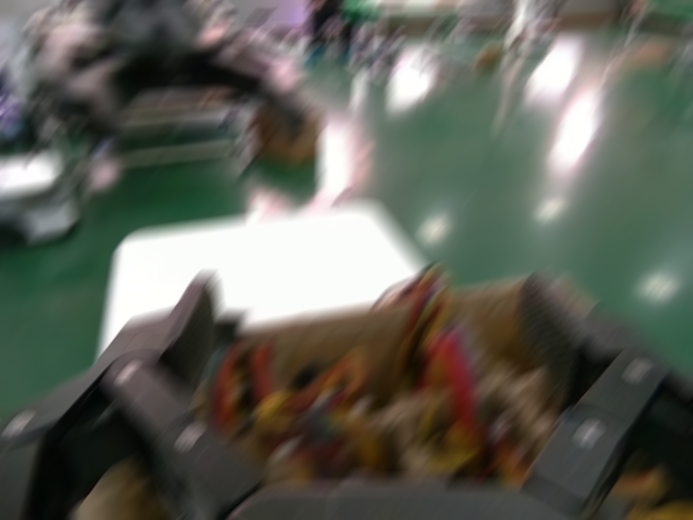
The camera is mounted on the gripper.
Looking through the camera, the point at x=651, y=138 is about 141 in away.
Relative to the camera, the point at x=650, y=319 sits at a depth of 75 in.
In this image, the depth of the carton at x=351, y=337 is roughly 16 in.
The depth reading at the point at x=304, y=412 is 12 in.
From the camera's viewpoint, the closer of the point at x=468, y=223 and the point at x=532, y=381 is the point at x=532, y=381.
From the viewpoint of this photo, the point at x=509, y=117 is 154 in away.
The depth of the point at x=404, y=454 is 14 in.
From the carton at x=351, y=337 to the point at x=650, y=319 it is 76 in.
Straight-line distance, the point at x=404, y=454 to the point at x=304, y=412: 3 in.
